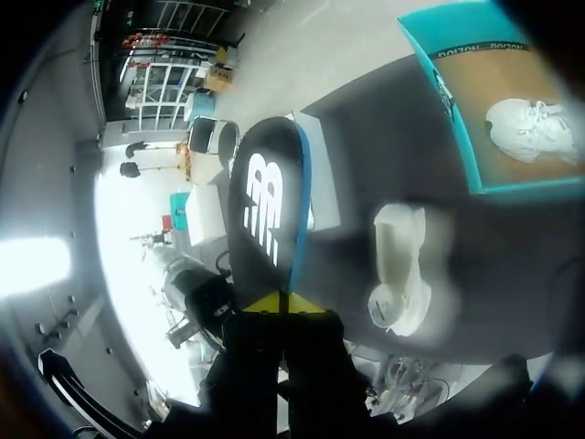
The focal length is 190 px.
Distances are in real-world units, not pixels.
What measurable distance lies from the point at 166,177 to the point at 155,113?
1666mm

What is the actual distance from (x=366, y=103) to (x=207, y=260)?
146.5 centimetres

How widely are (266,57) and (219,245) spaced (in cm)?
221.9

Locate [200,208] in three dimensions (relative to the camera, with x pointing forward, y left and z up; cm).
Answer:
(99.1, 47.3, 6.9)

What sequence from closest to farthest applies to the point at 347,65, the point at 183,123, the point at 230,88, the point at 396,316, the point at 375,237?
the point at 396,316, the point at 375,237, the point at 347,65, the point at 230,88, the point at 183,123

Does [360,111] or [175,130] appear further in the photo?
[175,130]

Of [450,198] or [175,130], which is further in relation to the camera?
[175,130]

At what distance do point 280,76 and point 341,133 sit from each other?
1.76m

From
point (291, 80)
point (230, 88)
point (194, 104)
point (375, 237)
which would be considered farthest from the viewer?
point (194, 104)

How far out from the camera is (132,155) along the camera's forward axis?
10.523 feet

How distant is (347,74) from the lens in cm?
107.5

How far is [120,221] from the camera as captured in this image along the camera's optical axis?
10.002 feet

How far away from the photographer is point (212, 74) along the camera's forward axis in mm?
2171

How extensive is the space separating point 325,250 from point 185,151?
473.6 centimetres

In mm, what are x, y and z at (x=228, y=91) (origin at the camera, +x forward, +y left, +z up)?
(2519, 945, 2083)

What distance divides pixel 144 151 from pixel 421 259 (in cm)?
505.0

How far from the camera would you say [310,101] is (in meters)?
1.39

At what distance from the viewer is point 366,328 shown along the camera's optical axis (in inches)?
16.94

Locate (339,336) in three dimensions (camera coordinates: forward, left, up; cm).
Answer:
(7.3, -2.4, -5.1)

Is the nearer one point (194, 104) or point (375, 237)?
point (375, 237)

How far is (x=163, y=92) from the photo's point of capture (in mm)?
2422

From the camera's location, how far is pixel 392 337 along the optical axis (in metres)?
0.37

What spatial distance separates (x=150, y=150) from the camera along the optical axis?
350.6cm
